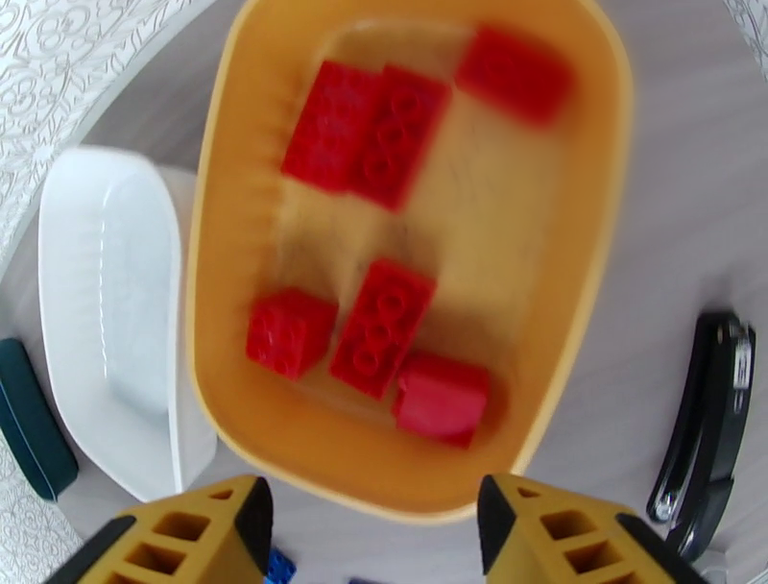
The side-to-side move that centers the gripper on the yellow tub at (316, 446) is 4 centimetres left.
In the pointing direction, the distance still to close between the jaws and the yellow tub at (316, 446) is 9 centimetres.
